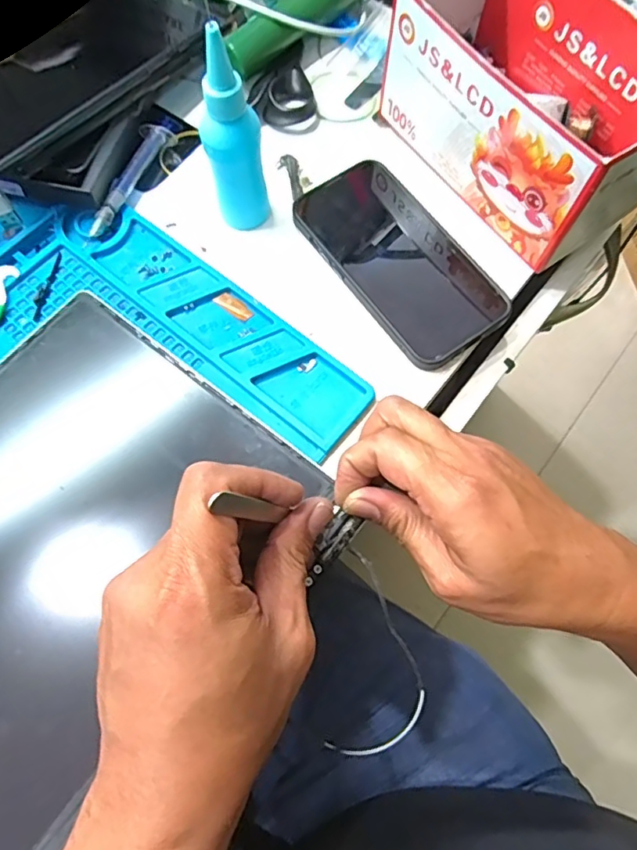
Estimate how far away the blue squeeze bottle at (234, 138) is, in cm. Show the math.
Endpoints: (215, 20), (241, 231)
Actual size ~ 12.4 cm
Size in the image = sqrt((241 - 215)**2 + (231 - 20)**2) = 213 px
Focal length ~ 550 px
Depth = focal length * actual size / size in the image = 550 * 12.4 / 213 = 32.0 cm
